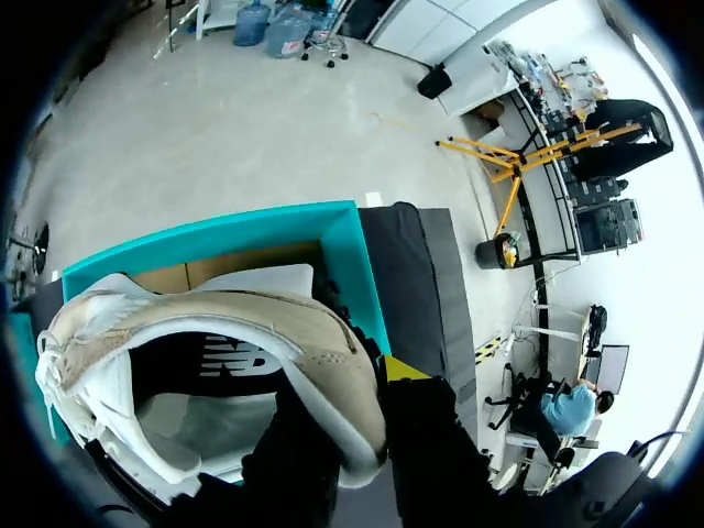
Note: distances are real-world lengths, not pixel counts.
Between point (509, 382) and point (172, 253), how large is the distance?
2577 millimetres

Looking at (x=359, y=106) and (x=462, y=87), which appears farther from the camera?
(x=462, y=87)

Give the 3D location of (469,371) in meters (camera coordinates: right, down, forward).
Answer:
(0.245, 0.241, 0.482)

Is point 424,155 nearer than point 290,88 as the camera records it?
No

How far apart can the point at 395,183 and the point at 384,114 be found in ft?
1.98

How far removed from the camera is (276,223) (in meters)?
0.22

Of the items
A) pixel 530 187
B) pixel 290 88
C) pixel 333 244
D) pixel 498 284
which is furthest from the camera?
pixel 530 187

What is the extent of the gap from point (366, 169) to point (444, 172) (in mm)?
705

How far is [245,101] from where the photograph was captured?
1008 mm

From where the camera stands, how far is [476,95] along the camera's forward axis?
59.84 inches

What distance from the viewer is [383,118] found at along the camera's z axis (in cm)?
144.0

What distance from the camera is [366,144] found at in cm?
135.3

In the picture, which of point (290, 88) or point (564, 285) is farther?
point (564, 285)

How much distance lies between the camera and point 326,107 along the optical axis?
1.25 meters

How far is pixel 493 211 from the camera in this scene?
187.6cm

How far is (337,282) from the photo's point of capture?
31.2 cm

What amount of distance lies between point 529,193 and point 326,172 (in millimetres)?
2174

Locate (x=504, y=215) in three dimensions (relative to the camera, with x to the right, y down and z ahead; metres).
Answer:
(1.113, -0.455, 1.608)

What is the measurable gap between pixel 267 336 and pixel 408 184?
1549mm

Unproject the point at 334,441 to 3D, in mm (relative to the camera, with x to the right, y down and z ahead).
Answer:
(-11, 56, 60)

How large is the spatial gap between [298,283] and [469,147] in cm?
230.3

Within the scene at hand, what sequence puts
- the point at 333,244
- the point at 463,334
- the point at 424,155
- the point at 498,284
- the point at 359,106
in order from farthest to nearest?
the point at 498,284
the point at 424,155
the point at 359,106
the point at 463,334
the point at 333,244

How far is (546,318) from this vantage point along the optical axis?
6.812ft
